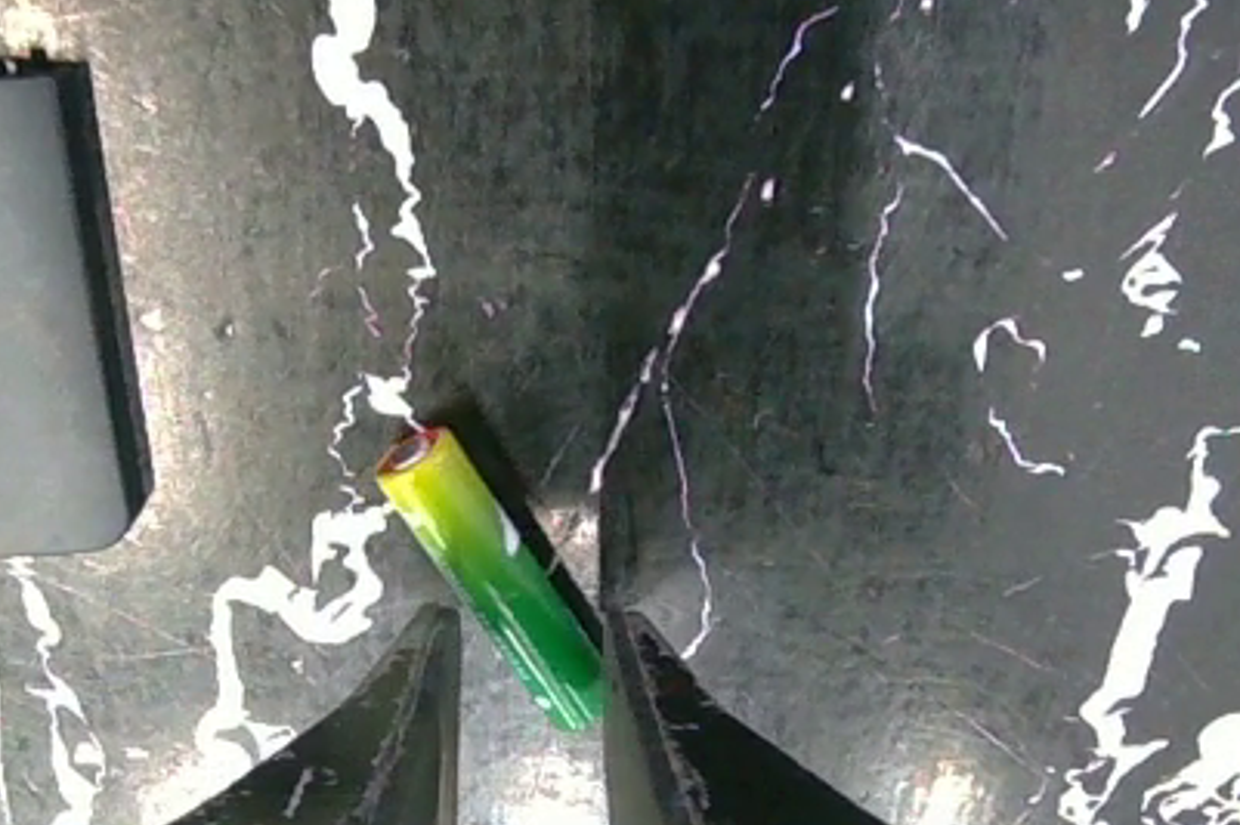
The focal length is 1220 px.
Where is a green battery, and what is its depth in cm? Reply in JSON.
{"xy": [431, 483], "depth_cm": 14.0}
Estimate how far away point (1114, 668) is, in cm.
16.3
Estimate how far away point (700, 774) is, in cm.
9.2
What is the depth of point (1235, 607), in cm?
15.8
